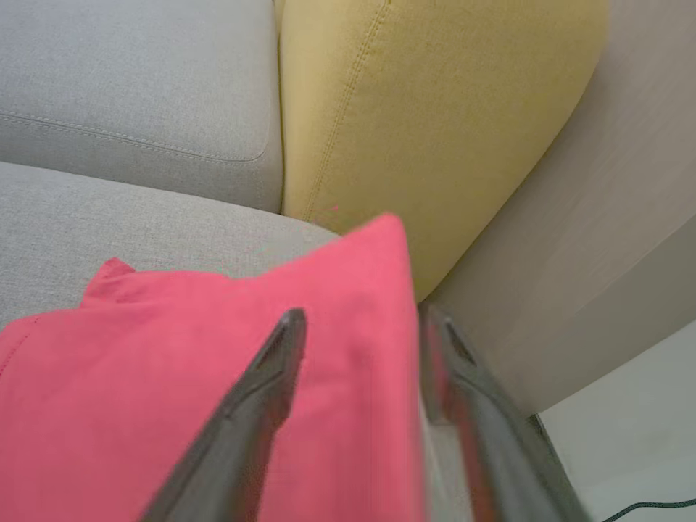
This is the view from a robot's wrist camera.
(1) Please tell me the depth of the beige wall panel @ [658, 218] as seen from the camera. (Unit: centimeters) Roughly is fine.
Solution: About 35 cm.
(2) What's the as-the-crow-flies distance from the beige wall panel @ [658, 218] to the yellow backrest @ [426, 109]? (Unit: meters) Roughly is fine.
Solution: Looks like 0.27 m.
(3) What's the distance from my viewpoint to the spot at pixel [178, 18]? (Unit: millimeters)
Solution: It's roughly 707 mm from the lens.
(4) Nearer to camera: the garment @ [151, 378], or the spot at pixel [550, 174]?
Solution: The garment @ [151, 378] is nearer.
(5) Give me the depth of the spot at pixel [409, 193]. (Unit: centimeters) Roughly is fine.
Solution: The camera is 47 cm from the spot at pixel [409, 193].
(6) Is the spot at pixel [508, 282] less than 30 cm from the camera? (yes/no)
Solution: no
